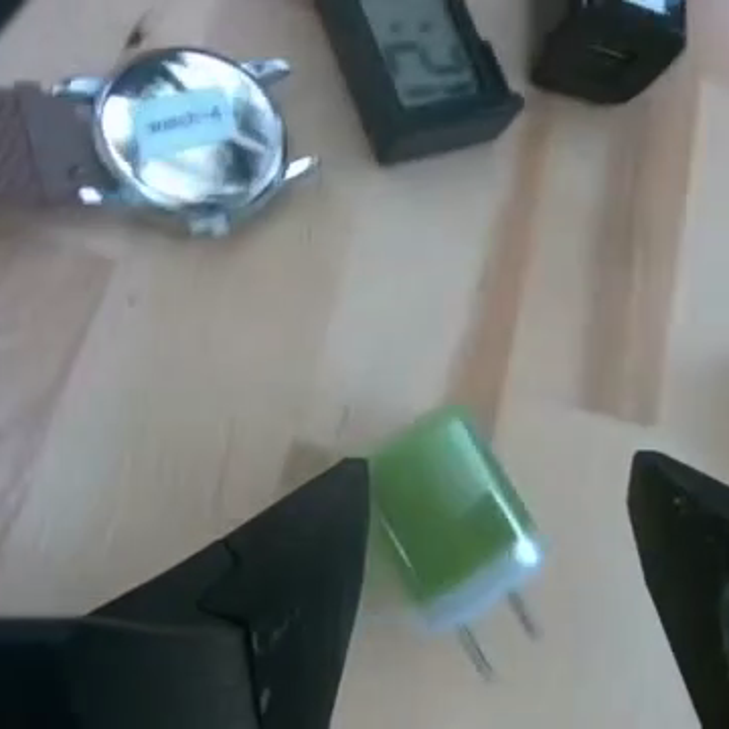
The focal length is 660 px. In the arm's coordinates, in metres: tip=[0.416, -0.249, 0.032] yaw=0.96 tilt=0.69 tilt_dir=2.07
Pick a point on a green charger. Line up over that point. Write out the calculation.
Green charger: at (448, 515)
Where the gripper would land: (495, 488)
Error right in the picture ≈ -0.007 m
Error up in the picture ≈ -0.005 m
Picture right, in the arm's axes = (cos(yaw), sin(yaw)) = (cos(0.96), sin(0.96)) = (0.574, 0.819)
Picture up, in the arm's axes = (-sin(yaw), cos(yaw)) = (-0.819, 0.574)
Move = error right * picture right + error up * picture up = -0.007 * (0.574, 0.819) + (-0.005) * (-0.819, 0.574) = (0.000, -0.009) m
Goal = tip + move = (0.416, -0.249) + (0.000, -0.009) = (0.416, -0.258) m
Distance to move = sqrt(0.000^2 + (-0.009)^2) = 0.009 m
Lined up already (within 0.02 m)? 0.009 < 0.02, so yes
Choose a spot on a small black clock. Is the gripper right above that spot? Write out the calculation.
Small black clock: at (426, 63)
Where the gripper would land: (495, 488)
Error right in the picture ≈ -0.008 m
Error up in the picture ≈ 0.097 m
Picture right, in the arm's axes = (cos(yaw), sin(yaw)) = (cos(0.96), sin(0.96)) = (0.574, 0.819)
Picture up, in the arm's axes = (-sin(yaw), cos(yaw)) = (-0.819, 0.574)
Move = error right * picture right + error up * picture up = -0.008 * (0.574, 0.819) + 0.097 * (-0.819, 0.574) = (-0.084, 0.049) m
Goal = tip + move = (0.416, -0.249) + (-0.084, 0.049) = (0.332, -0.200) m
Distance to move = sqrt((-0.084)^2 + 0.049^2) = 0.097 m
Lined up (within 0.02 m)? 0.097 >= 0.02, so no
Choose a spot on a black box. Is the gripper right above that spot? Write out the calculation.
Black box: at (606, 47)
Where the gripper would land: (495, 488)
Error right in the picture ≈ 0.033 m
Error up in the picture ≈ 0.104 m
Picture right, in the arm's axes = (cos(yaw), sin(yaw)) = (cos(0.96), sin(0.96)) = (0.574, 0.819)
Picture up, in the arm's axes = (-sin(yaw), cos(yaw)) = (-0.819, 0.574)
Move = error right * picture right + error up * picture up = 0.033 * (0.574, 0.819) + 0.104 * (-0.819, 0.574) = (-0.066, 0.087) m
Goal = tip + move = (0.416, -0.249) + (-0.066, 0.087) = (0.350, -0.162) m
Distance to move = sqrt((-0.066)^2 + 0.087^2) = 0.109 m
Lined up (within 0.02 m)? 0.109 >= 0.02, so no
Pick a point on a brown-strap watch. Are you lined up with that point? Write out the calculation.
Brown-strap watch: at (183, 130)
Where the gripper would land: (495, 488)
Error right in the picture ≈ -0.057 m
Error up in the picture ≈ 0.070 m
Picture right, in the arm's axes = (cos(yaw), sin(yaw)) = (cos(0.96), sin(0.96)) = (0.574, 0.819)
Picture up, in the arm's axes = (-sin(yaw), cos(yaw)) = (-0.819, 0.574)
Move = error right * picture right + error up * picture up = -0.057 * (0.574, 0.819) + 0.070 * (-0.819, 0.574) = (-0.090, -0.007) m
Goal = tip + move = (0.416, -0.249) + (-0.090, -0.007) = (0.326, -0.256) m
Distance to move = sqrt((-0.090)^2 + (-0.007)^2) = 0.090 m
Lined up (within 0.02 m)? 0.090 >= 0.02, so no
